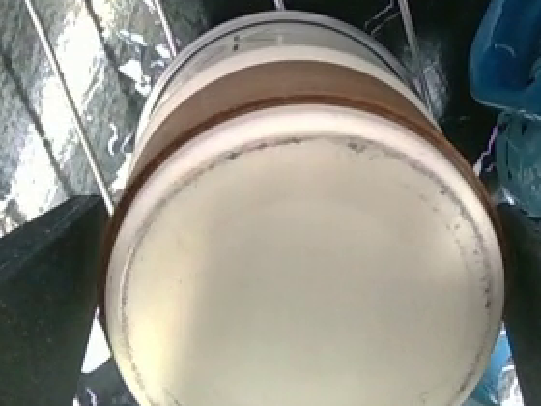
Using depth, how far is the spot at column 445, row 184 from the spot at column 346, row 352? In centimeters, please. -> 3.2 cm
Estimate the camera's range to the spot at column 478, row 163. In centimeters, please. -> 22.7 cm
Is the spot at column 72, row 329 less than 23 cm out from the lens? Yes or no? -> Yes
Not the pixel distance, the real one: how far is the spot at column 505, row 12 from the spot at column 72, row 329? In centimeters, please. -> 11.6 cm
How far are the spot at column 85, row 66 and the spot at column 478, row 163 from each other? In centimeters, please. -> 12.0 cm
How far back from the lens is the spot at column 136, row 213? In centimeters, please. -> 11.7 cm
